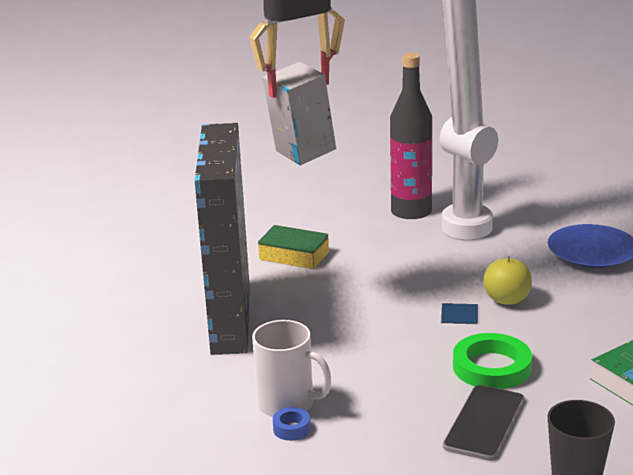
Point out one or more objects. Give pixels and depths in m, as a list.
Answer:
- sponge (293, 246): 2.099 m

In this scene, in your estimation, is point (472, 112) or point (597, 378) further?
point (472, 112)

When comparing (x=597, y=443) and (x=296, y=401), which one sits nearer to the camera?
(x=597, y=443)

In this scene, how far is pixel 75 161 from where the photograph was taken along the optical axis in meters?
2.548

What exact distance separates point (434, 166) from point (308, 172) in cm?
25.1

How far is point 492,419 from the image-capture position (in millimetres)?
1689

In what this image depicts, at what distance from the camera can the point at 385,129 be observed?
2636 millimetres

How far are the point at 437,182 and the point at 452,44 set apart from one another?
1.407ft

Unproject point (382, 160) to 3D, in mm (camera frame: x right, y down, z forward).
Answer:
(134, -156, 2493)

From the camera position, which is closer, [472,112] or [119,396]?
[119,396]

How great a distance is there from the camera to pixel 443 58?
301.6 cm

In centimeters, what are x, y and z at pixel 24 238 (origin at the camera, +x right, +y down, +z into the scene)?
(-53.3, 0.2, 224.4)

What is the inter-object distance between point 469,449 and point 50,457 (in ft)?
1.850

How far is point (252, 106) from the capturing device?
2783 millimetres

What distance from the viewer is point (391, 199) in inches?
89.39

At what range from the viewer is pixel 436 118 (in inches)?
105.52

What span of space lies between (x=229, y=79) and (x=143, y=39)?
41.2cm

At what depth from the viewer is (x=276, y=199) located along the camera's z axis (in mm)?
2352
